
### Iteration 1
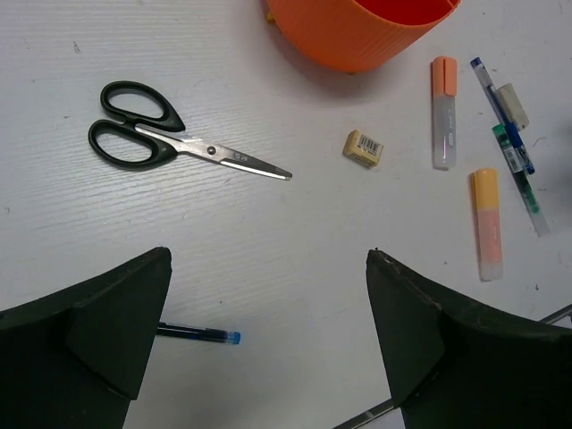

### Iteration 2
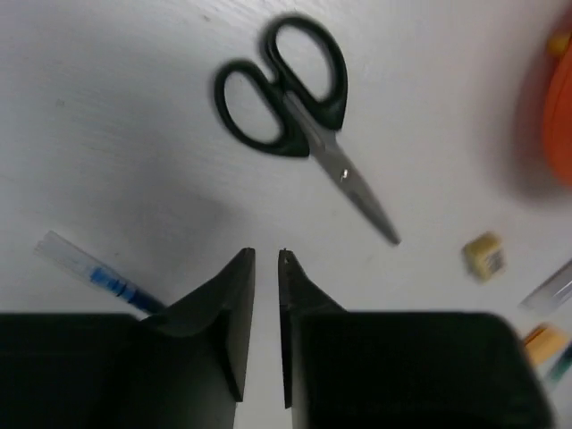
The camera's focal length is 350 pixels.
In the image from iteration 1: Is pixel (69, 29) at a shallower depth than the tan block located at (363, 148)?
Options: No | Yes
Yes

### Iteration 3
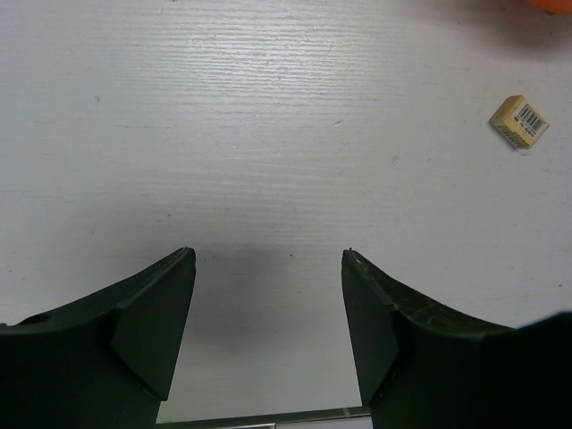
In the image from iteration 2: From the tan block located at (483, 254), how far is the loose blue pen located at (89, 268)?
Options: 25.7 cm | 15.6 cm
25.7 cm
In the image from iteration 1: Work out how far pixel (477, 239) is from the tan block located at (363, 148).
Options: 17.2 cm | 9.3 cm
17.2 cm
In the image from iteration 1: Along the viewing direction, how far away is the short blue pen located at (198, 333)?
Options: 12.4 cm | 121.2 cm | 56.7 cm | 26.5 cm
26.5 cm
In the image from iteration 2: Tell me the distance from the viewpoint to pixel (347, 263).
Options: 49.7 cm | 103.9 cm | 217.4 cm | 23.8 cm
23.8 cm
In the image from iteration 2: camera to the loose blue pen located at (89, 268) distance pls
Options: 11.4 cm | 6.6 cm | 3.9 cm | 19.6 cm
19.6 cm
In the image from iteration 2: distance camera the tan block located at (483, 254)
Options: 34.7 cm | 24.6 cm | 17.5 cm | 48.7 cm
24.6 cm
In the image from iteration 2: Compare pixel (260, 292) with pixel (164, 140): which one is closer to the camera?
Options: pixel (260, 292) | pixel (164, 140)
pixel (164, 140)
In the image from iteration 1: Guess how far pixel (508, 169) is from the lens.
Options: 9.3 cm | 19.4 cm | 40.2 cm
40.2 cm
